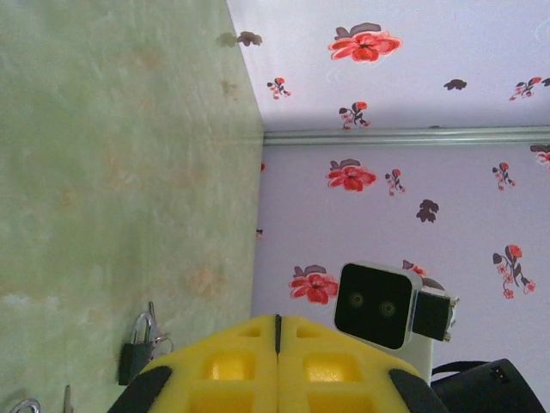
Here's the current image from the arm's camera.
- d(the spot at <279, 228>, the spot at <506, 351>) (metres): 0.531
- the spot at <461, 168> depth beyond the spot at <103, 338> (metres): 0.566
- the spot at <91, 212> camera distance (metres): 0.217
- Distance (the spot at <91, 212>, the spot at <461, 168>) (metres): 0.811
